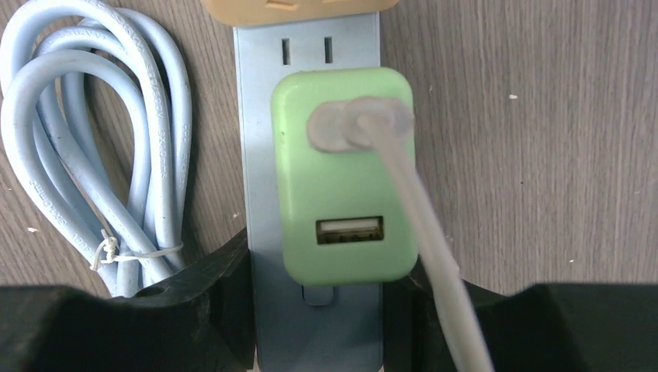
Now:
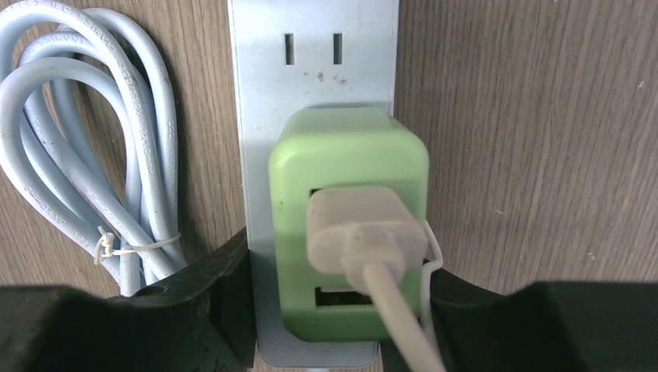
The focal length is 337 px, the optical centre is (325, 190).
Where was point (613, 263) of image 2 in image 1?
[469, 238]
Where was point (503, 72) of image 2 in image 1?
hidden
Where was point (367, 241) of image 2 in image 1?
moved
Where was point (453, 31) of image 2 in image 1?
hidden
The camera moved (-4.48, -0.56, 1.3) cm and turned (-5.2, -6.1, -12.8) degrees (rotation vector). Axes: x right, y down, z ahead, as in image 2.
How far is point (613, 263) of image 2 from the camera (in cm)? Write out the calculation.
Match in image 1: (469, 238)
Lens distortion: small
Without the rotation = (469, 238) rotated by (5.2, 6.1, 12.8) degrees = (499, 245)
Disparity in x = 499 - 613 = -114 px
Pixels from centre = 499 - 325 = 174 px
Depth = (focal length * move right - pixels from centre * move ahead) / disparity = (337 * (-4.48) - 174 * 1.3) / (-114) = (-1509.76 - 226.2) / (-114) = -1735.96 / (-114) = 15.2 cm
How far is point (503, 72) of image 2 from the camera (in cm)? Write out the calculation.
Match in image 1: hidden, so can't triangulate
Depth by eye ~ 12.2 cm
